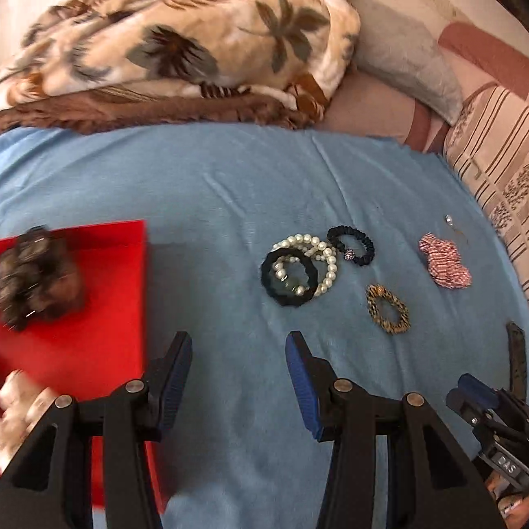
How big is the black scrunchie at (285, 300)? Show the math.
True size ≈ 5.8 cm
Edges: (274, 250), (304, 302)
Apparent size = √((304 - 274)² + (302 - 250)²) = 60 px
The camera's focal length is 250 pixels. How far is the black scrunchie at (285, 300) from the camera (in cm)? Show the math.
Distance from the camera = focal length · true size / apparent size = 250 · 5.8 / 60 = 24.2 cm
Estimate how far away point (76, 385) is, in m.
0.16
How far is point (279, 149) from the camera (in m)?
0.35
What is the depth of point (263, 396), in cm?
18.1
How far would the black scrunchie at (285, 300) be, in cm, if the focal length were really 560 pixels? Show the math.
Distance from the camera = focal length · true size / apparent size = 560 · 5.8 / 60 = 54.1 cm
